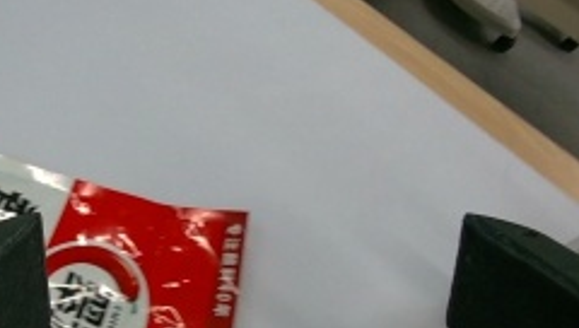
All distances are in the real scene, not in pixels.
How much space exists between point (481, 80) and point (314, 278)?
5.153 feet

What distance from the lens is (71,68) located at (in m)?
0.336

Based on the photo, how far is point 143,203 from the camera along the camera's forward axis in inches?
11.33

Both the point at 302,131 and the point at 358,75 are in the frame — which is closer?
the point at 302,131

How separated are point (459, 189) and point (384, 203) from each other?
0.232 ft

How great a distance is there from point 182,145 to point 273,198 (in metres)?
0.067

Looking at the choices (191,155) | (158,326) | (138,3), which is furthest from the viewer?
(138,3)

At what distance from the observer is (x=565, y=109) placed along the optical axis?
180.4 cm

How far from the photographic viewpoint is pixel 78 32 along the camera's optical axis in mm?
360

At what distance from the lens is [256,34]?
43.2cm

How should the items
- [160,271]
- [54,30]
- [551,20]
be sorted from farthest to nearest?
1. [551,20]
2. [54,30]
3. [160,271]

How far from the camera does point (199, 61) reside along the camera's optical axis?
38.8 centimetres

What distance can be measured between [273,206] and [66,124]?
0.450 ft

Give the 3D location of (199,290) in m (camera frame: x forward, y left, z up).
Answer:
(0.259, 0.046, -0.064)

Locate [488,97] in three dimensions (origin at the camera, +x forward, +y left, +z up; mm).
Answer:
(536, -184, 61)

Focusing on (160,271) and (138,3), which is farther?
(138,3)

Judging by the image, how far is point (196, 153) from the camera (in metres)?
0.331

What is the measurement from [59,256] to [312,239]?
0.488 feet

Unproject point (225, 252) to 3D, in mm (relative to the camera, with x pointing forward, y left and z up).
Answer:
(276, 34, -47)

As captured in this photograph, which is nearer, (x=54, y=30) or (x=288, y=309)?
(x=288, y=309)

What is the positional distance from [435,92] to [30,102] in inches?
13.87

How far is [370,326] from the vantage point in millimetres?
300

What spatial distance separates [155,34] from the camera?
15.26 inches
